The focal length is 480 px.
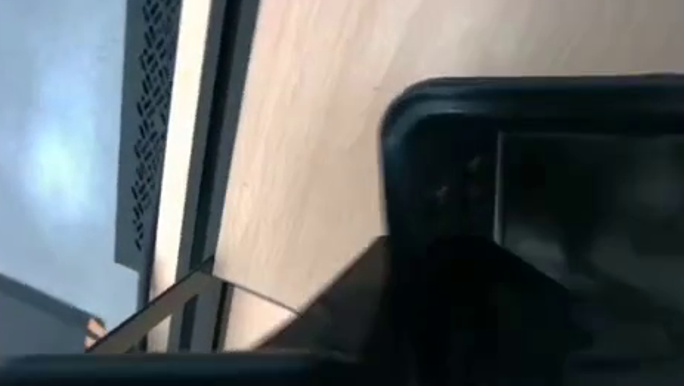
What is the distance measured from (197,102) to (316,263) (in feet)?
0.267

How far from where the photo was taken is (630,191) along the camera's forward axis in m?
0.108

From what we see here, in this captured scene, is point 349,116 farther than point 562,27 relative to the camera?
Yes

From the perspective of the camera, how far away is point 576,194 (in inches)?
4.37

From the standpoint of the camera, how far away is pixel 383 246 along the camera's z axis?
0.097 meters

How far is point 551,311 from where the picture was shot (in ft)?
0.221

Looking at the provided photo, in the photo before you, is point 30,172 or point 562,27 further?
point 30,172

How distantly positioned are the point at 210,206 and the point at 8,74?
1.562m

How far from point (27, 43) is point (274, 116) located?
1.528m

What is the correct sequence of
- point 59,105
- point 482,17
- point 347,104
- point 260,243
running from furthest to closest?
1. point 59,105
2. point 260,243
3. point 347,104
4. point 482,17

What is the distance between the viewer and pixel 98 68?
51.57 inches

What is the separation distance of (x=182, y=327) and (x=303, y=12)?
0.160 meters

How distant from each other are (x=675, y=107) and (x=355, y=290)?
2.34 inches

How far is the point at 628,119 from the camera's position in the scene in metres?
0.075

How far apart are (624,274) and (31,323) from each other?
204.2cm

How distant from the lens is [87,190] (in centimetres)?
146.2

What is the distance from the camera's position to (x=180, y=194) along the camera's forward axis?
20.7cm

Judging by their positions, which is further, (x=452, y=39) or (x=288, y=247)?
(x=288, y=247)

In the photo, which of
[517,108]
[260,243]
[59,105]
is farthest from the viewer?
[59,105]

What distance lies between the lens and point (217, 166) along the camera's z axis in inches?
7.72

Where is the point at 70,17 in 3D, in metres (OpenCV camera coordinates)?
(-0.708, -0.462, 1.293)

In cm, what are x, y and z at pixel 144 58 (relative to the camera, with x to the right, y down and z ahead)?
(-22.0, -15.1, 55.0)

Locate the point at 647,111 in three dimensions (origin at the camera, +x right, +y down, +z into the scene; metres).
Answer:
(0.050, -0.013, 0.073)
